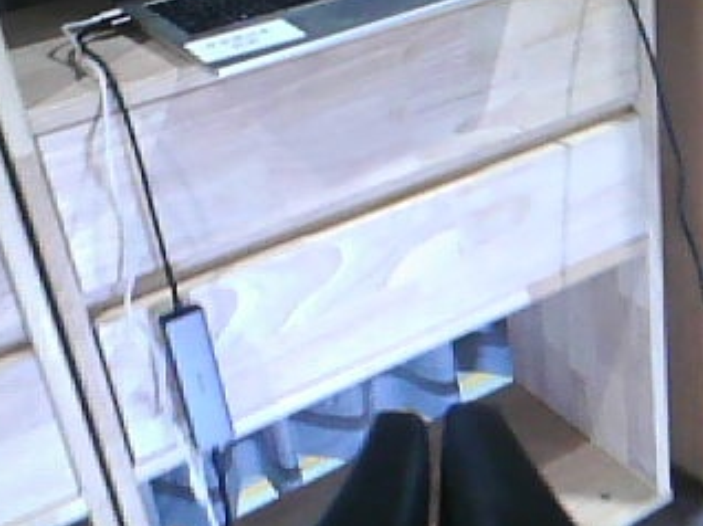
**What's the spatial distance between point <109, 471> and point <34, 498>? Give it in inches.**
2.4 in

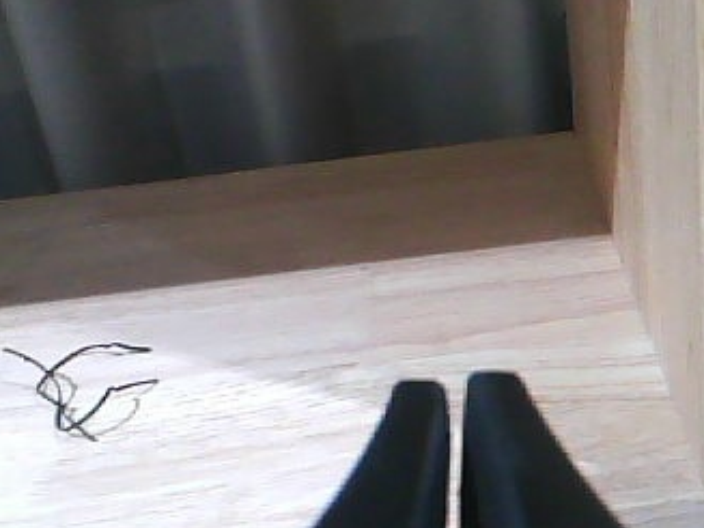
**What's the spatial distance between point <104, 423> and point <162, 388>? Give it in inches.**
1.0 in

